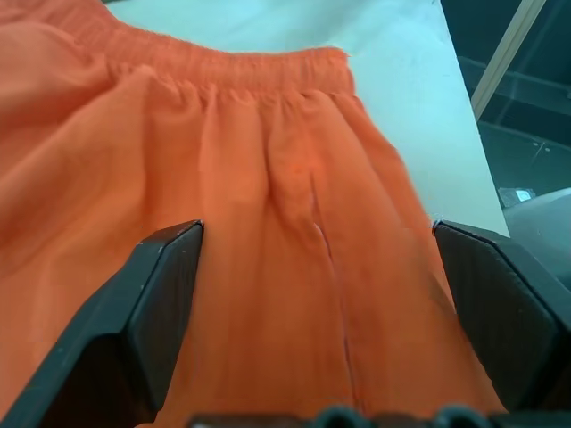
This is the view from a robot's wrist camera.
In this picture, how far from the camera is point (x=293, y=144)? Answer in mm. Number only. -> 125
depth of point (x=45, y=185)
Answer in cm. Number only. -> 9.9
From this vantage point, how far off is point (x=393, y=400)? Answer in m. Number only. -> 0.082
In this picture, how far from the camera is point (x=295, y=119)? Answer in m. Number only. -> 0.132
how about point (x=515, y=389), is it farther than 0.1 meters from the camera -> nope
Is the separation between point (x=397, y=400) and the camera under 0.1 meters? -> yep
